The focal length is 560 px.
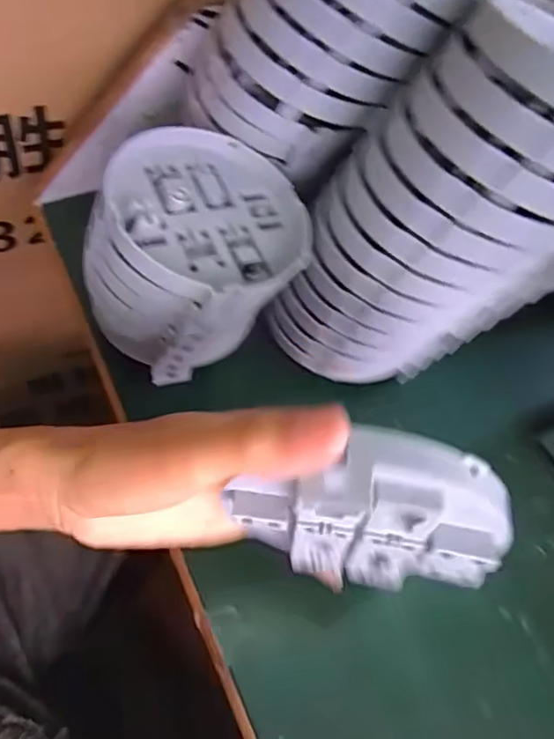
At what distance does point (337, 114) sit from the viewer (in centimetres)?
27.6

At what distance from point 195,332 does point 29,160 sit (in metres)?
0.246

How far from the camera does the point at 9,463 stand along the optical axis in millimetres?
228

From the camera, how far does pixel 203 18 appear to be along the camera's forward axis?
321 millimetres

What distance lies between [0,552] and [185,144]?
0.377m

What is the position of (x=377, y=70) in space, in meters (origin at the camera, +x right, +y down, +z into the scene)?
(0.046, -0.143, 0.258)

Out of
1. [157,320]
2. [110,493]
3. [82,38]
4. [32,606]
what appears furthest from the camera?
[32,606]

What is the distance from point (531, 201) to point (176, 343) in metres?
0.172

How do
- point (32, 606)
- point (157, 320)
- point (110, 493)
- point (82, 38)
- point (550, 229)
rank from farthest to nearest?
point (32, 606)
point (82, 38)
point (157, 320)
point (550, 229)
point (110, 493)

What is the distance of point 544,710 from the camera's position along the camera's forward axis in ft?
1.067

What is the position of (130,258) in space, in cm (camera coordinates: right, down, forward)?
(-6.8, -5.2, 24.6)

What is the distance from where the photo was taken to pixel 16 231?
46.1 centimetres

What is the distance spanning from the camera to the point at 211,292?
0.802ft

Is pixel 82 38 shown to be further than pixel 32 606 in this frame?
No

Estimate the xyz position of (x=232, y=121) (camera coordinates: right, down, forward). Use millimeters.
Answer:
(-26, -140, 297)

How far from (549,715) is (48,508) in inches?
10.53

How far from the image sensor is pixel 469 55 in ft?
0.735

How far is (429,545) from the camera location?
21.6 centimetres

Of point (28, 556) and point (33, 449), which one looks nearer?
point (33, 449)

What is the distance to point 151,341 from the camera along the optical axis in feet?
0.975

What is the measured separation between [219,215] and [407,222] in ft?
0.304

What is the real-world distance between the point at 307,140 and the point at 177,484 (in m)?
0.194

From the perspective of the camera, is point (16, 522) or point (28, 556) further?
point (28, 556)
